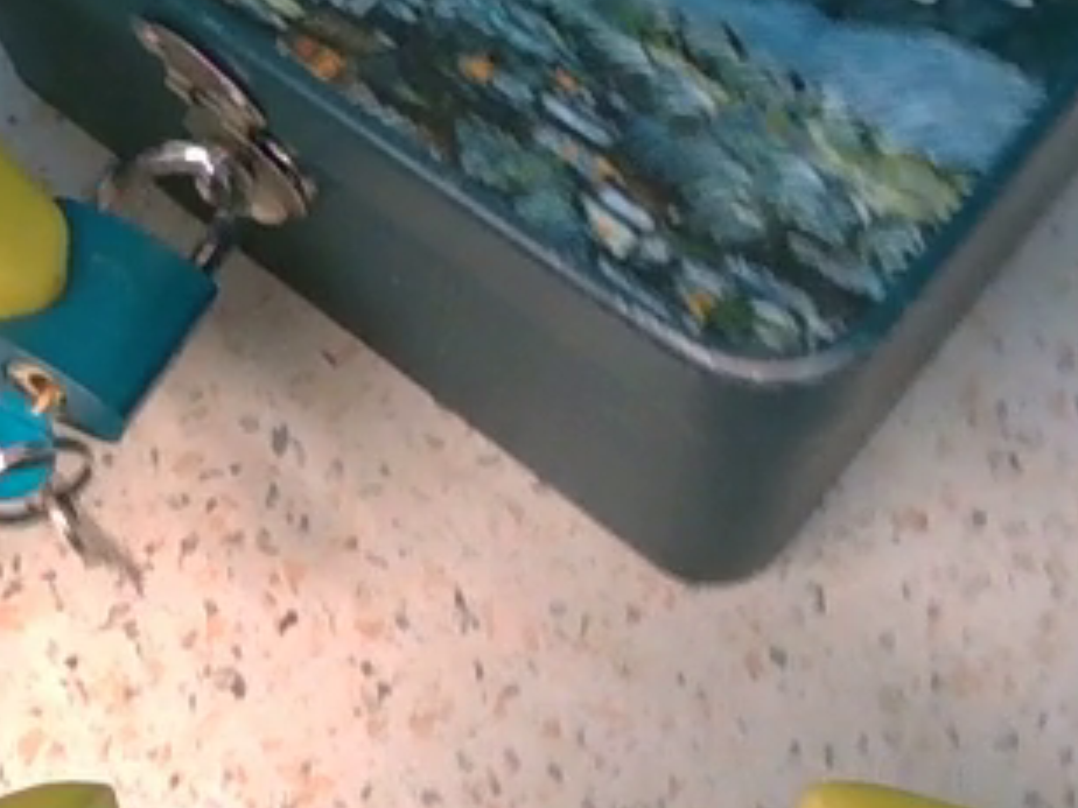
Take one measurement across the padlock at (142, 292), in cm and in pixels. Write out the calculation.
Physical span ≈ 1.8 cm
Opposite edges: (71, 243), (195, 328)
Span in pixels = √((195 − 71)² + (328 − 243)²) = 150 px
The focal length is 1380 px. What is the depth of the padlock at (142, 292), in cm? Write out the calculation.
Distance from the camera = focal length × physical span / span in pixels = 1380 × 1.8 / 150 = 16.6 cm
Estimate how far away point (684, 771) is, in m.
0.189
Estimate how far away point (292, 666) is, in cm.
20.1
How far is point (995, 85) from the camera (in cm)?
14.8
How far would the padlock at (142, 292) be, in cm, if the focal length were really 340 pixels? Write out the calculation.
Distance from the camera = focal length × physical span / span in pixels = 340 × 1.8 / 150 = 4.1 cm
